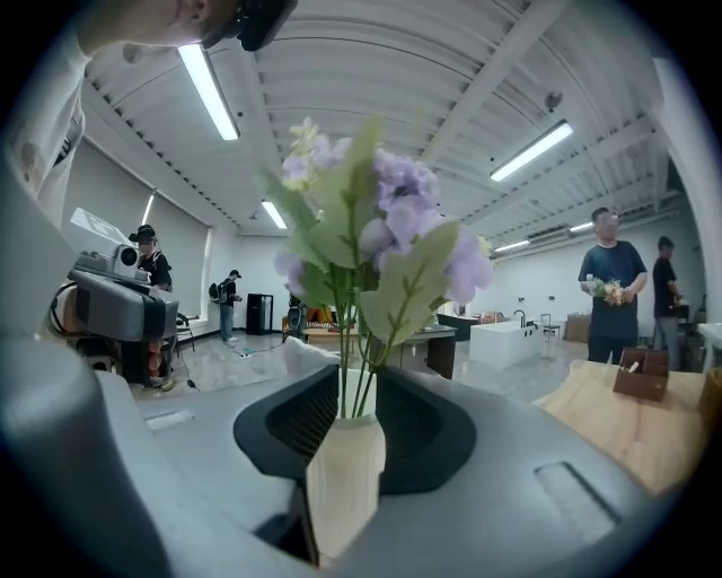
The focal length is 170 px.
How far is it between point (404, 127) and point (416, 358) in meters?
2.615

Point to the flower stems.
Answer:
(344, 378)

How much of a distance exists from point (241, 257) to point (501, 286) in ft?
25.242

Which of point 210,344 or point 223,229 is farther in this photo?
point 223,229

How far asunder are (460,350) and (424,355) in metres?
1.787

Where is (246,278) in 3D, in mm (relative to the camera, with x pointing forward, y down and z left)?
(4237, -158, 3095)

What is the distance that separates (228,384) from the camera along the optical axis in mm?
1527

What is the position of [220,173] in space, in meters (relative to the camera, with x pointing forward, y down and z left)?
(1.971, -1.752, 2.178)

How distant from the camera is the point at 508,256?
13.156 feet

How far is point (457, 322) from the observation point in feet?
12.248

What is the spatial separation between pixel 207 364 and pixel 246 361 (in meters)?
0.599

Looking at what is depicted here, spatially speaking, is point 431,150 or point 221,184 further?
point 221,184

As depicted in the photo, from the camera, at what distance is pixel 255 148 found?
1.652 m

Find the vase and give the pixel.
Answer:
(345, 474)

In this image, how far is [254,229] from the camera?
422.6cm

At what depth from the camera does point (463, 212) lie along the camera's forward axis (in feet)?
10.433

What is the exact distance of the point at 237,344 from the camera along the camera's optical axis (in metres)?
2.902

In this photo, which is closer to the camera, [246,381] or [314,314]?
[246,381]

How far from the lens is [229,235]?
3758mm
